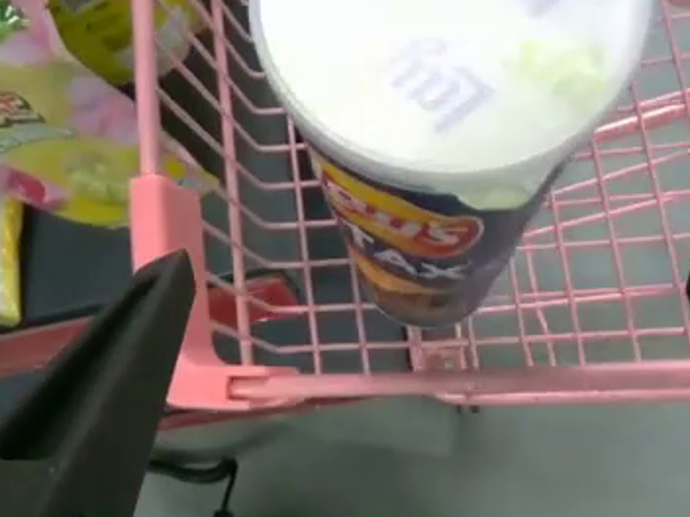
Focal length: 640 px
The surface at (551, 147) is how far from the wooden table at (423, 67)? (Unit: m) I don't see any wooden table in this image.
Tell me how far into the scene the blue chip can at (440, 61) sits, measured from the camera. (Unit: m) Roughly 0.102 m
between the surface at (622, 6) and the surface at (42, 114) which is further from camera The surface at (42, 114)
